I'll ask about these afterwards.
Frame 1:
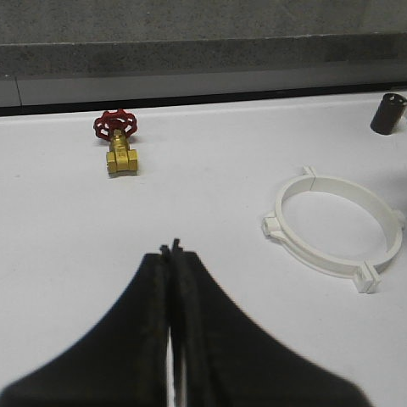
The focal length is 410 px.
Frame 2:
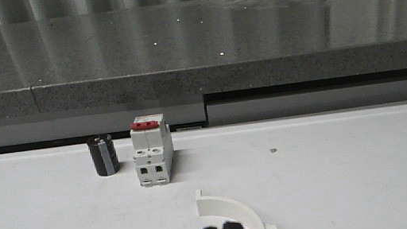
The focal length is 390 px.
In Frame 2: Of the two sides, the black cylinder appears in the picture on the left.
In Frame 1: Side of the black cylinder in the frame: right.
